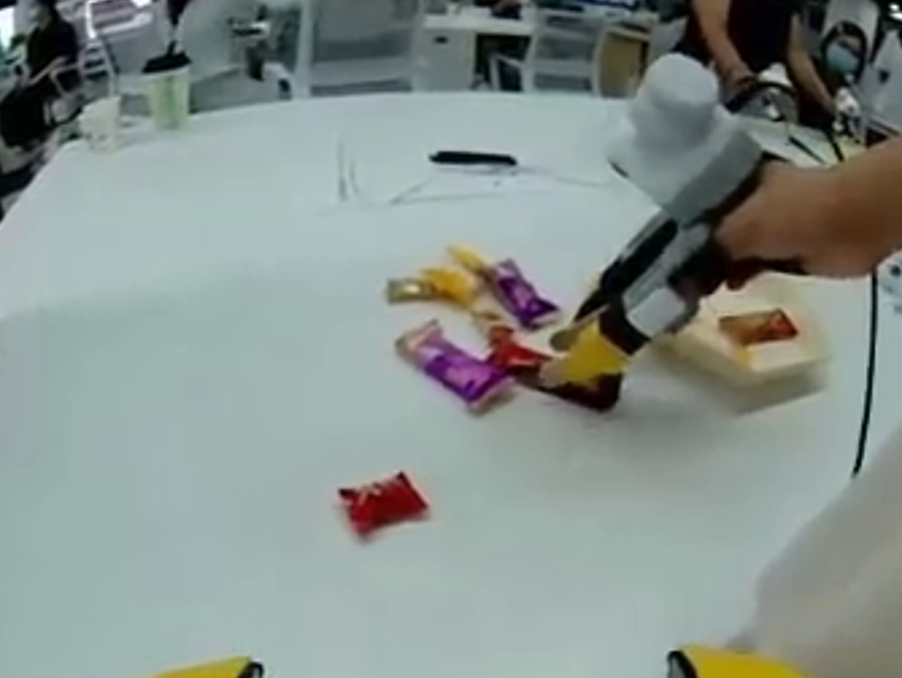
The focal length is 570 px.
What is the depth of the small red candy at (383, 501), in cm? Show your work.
Actual span ~ 4.1 cm
Opposite edges: (346, 515), (417, 489)
Apparent span = sqrt((417 - 346)**2 + (515 - 489)**2) = 76 px
Depth = focal length * actual span / apparent span = 570 * 4.1 / 76 = 30.8 cm
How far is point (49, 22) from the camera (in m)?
2.508
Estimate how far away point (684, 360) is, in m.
0.440
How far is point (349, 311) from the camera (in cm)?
45.7
